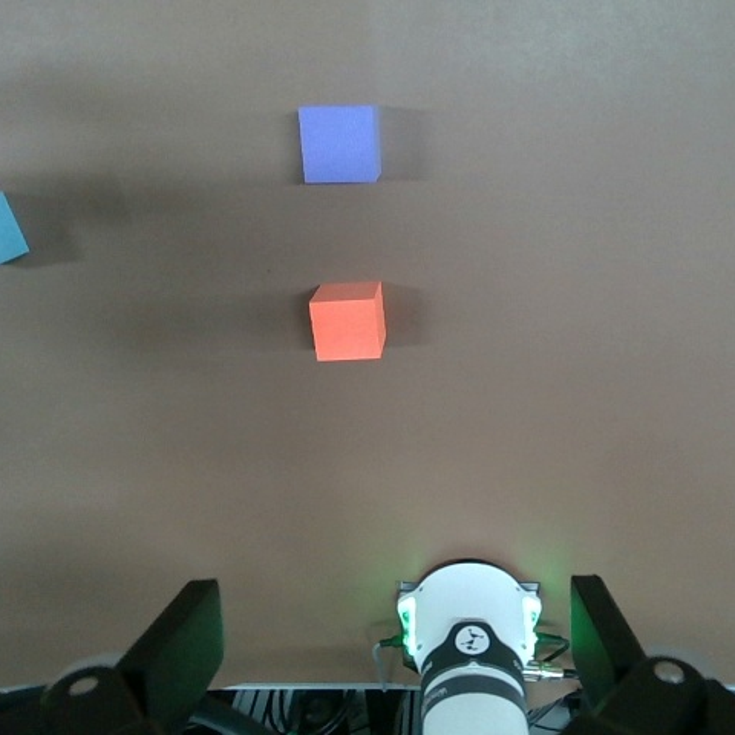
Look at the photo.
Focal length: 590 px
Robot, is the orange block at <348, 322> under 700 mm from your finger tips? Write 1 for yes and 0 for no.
1
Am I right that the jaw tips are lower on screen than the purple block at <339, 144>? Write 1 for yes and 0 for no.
1
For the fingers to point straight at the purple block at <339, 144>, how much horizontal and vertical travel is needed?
Left 65 mm, then up 206 mm
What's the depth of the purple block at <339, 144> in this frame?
486 mm
